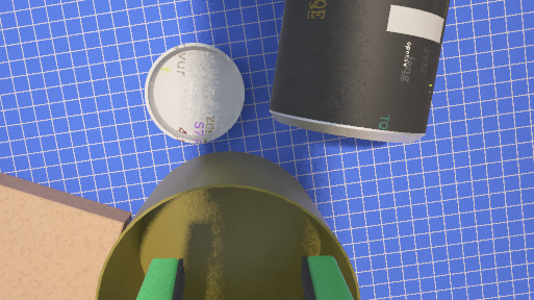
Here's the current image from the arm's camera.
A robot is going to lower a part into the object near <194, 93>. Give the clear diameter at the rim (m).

~0.052 metres

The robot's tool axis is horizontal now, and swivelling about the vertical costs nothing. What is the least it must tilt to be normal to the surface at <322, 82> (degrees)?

~56 degrees

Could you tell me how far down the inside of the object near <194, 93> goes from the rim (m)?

~0.010 metres

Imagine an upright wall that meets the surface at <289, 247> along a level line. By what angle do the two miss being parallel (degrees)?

~90 degrees

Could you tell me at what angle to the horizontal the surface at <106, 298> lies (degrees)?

~90 degrees

